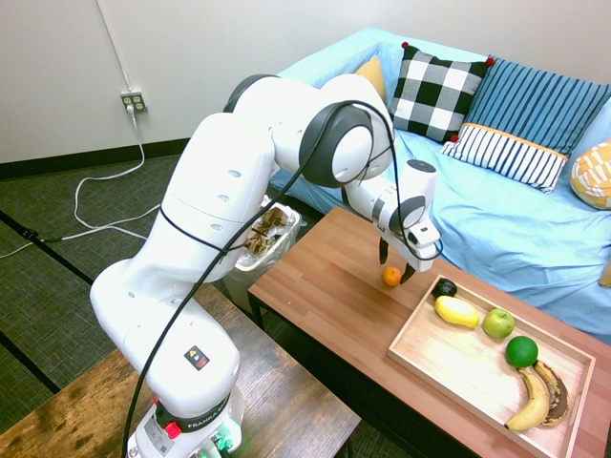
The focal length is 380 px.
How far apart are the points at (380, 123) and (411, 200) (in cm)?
28.3
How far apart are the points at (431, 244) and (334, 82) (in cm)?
50.3
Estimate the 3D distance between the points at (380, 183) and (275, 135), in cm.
41.0
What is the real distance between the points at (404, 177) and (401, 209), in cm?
7.8
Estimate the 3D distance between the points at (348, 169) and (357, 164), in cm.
1.3
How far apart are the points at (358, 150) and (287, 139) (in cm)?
8.6
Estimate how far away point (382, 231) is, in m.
1.02
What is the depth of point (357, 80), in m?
0.53
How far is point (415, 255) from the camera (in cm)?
91.2
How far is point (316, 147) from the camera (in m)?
0.43
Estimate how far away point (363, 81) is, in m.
0.53
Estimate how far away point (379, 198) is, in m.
0.80
